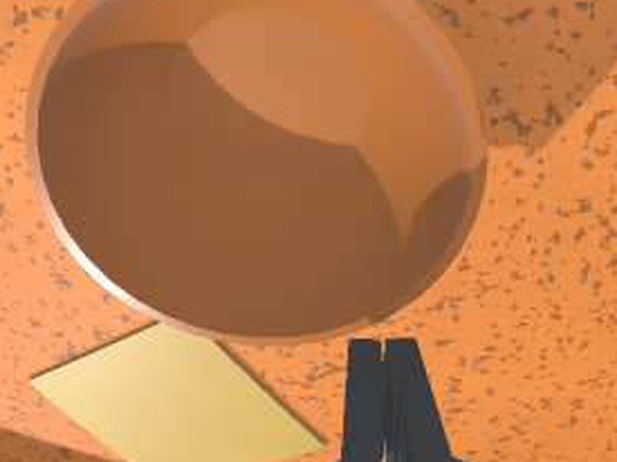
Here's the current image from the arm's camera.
- What's farther from the viewpoint: the bowl at (256, 140) or the tile at (176, 407)?
- Of the bowl at (256, 140) and the tile at (176, 407), the camera is farther from the tile.
- what is distance of the spot at (203, 328) to the camera
- The estimated depth of the spot at (203, 328) from the camera is 150 millimeters.
- Need depth of the spot at (59, 256) from the camera.
- From the viewpoint of this photo, the spot at (59, 256) is 192 millimeters away.
- Looking at this photo, what's the depth of the spot at (342, 328)?
- From the viewpoint of this photo, the spot at (342, 328) is 147 millimeters away.
- Would you say the spot at (261, 102) lies more than 66 millimeters from where the camera is? (yes/no)
- Yes
- So how far away from us is the spot at (117, 202) in this picture?
- The spot at (117, 202) has a depth from the camera of 150 millimeters.
